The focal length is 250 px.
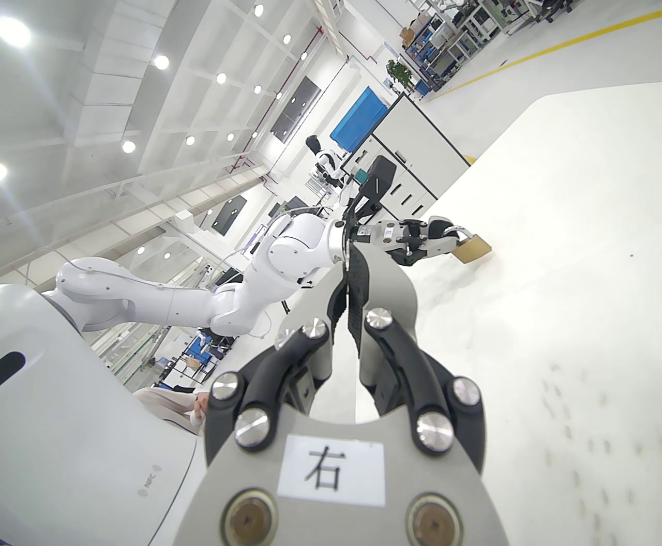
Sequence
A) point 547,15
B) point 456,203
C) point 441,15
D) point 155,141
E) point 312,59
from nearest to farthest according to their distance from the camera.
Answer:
point 456,203
point 547,15
point 155,141
point 441,15
point 312,59

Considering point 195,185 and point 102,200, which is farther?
point 195,185

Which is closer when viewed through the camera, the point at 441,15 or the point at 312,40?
the point at 441,15

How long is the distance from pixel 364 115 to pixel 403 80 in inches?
174.86

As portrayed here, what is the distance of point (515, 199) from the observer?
36.7 centimetres

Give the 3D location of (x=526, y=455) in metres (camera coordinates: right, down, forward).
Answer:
(0.145, 0.150, 0.174)

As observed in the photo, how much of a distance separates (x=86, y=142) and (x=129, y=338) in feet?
11.676

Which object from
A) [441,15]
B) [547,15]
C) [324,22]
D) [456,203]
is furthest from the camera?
[324,22]

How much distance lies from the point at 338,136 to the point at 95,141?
132.05 inches

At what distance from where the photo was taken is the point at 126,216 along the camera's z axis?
4111 millimetres

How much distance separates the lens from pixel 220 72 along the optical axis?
4.116m

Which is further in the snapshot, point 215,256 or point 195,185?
point 195,185

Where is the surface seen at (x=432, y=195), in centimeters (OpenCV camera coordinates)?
(89.8, -59.9, 227.7)

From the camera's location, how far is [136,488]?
0.923 feet

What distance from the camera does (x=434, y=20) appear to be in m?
4.549

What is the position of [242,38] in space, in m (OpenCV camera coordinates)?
(-1.611, -3.805, 3.980)

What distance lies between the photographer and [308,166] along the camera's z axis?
608.5 centimetres

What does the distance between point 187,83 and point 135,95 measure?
95.9 centimetres

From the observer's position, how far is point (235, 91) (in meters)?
4.801

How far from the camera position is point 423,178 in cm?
222.6

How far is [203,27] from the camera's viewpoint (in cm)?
323.7

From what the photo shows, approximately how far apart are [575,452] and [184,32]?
4819 millimetres

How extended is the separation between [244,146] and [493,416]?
713.9cm
